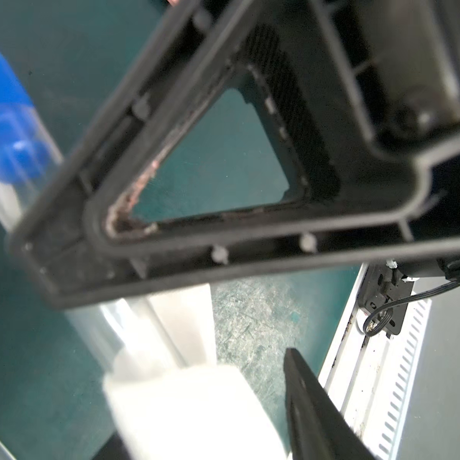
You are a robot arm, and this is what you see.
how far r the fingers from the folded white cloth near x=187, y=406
44 millimeters
